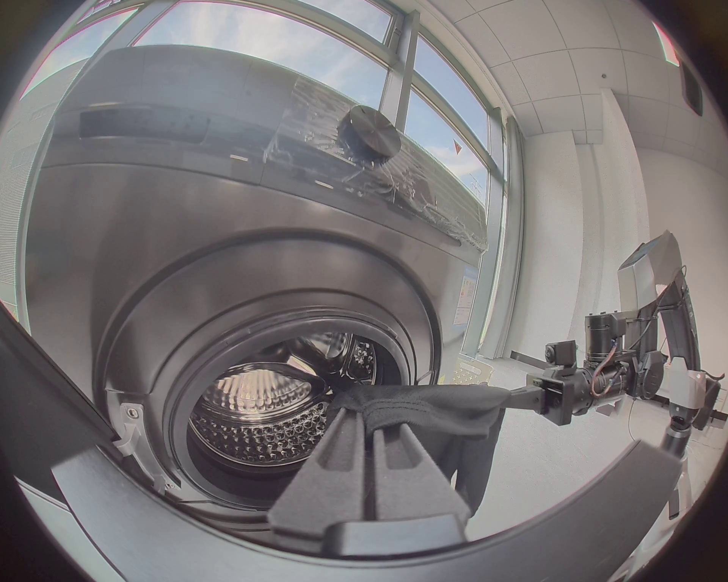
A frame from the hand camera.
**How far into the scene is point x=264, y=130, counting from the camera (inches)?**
Its depth is about 4.4 inches.

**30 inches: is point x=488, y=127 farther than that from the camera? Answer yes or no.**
yes

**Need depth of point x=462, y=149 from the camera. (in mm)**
I'd estimate 1300 millimetres.

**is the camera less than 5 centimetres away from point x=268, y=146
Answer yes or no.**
no

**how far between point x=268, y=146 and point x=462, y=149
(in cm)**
Around 181.6 centimetres, point to point.

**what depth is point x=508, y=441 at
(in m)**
Roughly 0.662 metres from the viewpoint.

